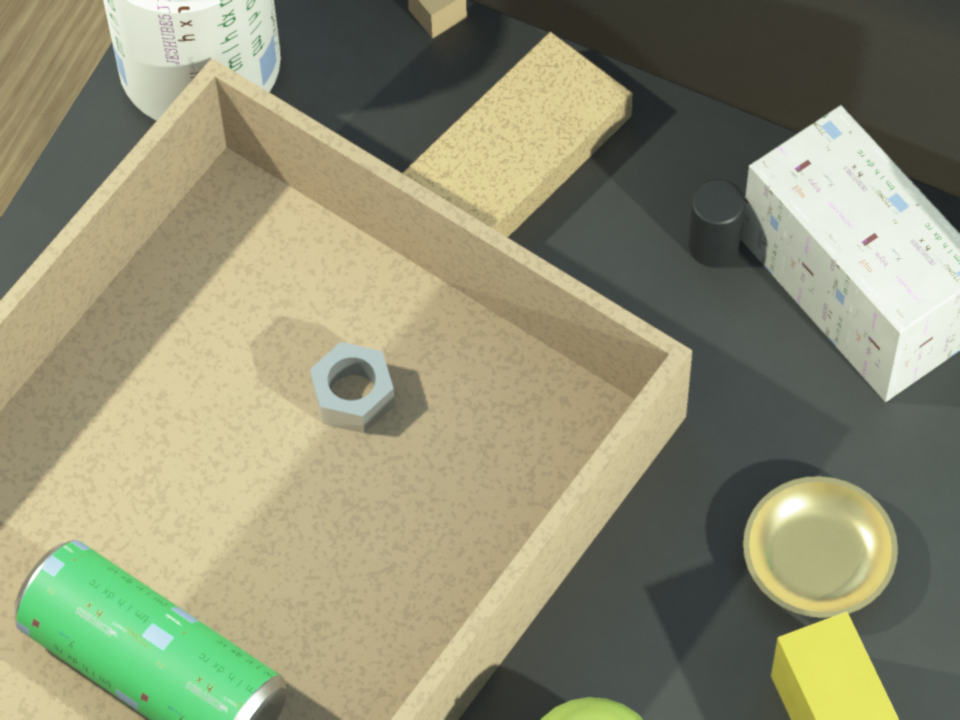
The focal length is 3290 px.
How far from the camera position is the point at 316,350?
171.5 centimetres

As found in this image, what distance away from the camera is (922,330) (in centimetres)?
164.9

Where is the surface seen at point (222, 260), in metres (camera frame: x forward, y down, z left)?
(1.740, -0.053, 0.136)

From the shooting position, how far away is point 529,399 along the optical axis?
1700 millimetres

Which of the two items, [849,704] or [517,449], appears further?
[517,449]

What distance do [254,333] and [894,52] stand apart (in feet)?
1.244

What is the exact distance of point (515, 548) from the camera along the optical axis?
166.2 cm

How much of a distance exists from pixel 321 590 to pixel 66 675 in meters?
0.134

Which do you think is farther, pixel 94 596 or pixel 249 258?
pixel 249 258

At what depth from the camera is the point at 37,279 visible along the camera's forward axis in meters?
1.654

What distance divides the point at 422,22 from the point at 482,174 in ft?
0.381

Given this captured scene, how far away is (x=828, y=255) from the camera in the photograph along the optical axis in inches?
65.07

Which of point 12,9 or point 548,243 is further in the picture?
point 12,9

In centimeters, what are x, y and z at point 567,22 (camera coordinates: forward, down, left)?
(190.9, -19.6, -5.1)

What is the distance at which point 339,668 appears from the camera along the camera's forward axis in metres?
1.634

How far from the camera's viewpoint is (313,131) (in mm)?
1692
